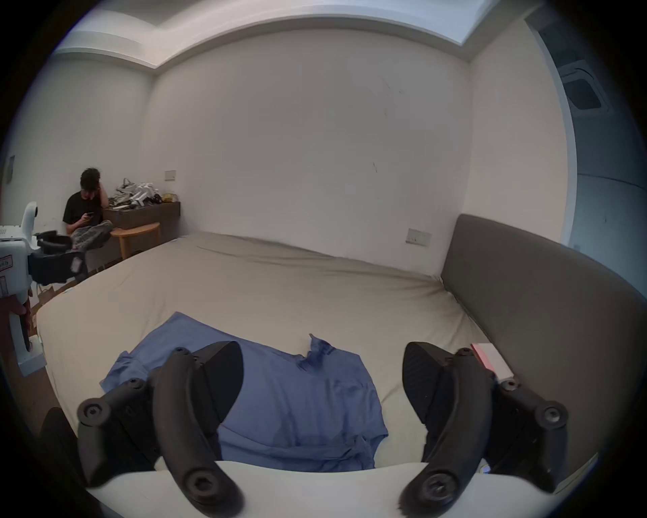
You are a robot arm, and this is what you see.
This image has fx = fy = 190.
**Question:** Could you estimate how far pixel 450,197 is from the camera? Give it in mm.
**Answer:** About 1092 millimeters.

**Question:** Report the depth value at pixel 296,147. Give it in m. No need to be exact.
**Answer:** I'd estimate 1.14 meters.

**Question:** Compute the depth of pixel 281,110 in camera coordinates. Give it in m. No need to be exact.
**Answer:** It's roughly 1.06 meters from the lens.

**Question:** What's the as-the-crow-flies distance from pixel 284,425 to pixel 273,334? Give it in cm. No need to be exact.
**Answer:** My estimate is 30 centimeters.

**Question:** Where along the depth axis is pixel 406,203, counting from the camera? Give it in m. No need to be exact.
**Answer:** 1.16 meters or so.

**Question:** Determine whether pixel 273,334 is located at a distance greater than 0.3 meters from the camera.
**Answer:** yes

